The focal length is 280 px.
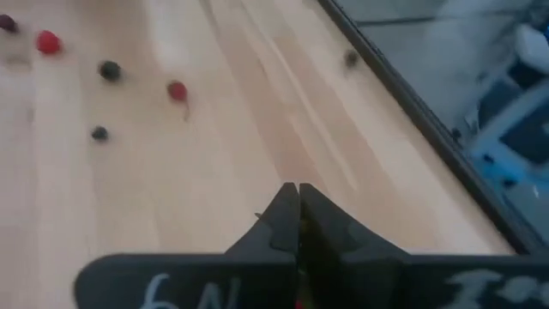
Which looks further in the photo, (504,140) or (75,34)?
(504,140)

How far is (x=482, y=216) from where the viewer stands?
0.355m

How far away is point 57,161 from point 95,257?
111 mm

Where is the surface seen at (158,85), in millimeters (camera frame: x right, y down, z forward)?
(-151, -89, 363)

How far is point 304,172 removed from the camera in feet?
1.107

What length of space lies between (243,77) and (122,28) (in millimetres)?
192

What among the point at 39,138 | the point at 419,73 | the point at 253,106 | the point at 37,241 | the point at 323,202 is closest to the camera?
the point at 323,202

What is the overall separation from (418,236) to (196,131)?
0.289m

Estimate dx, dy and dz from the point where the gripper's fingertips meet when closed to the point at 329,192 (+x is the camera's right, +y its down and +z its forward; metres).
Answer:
(0.055, 0.027, 0.220)

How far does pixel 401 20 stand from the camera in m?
2.335

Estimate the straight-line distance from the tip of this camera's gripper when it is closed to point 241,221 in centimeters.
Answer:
19.2

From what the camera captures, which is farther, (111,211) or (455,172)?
(455,172)

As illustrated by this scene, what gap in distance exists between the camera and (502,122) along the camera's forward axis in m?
1.020

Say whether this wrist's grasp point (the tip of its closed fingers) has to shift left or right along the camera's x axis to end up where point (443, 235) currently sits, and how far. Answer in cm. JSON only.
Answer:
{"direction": "right", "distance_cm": 19.0}

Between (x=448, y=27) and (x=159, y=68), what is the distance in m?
2.834

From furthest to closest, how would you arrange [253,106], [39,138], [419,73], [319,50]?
1. [419,73]
2. [319,50]
3. [253,106]
4. [39,138]

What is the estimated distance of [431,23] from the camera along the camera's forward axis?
2.405 m

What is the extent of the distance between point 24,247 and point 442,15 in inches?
126.05

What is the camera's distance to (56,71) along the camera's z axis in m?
0.341

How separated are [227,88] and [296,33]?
190mm

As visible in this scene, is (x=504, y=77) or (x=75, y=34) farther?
(x=504, y=77)

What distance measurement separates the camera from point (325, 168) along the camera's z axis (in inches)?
13.66

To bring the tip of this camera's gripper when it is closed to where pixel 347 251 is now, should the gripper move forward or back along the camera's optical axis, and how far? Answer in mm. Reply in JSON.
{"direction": "back", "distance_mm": 52}

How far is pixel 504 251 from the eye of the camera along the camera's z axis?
0.334m

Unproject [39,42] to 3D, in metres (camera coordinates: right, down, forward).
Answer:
(-0.291, -0.138, 0.343)

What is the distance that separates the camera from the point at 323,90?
1.389ft

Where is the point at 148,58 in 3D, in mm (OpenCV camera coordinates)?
(-174, -132, 385)
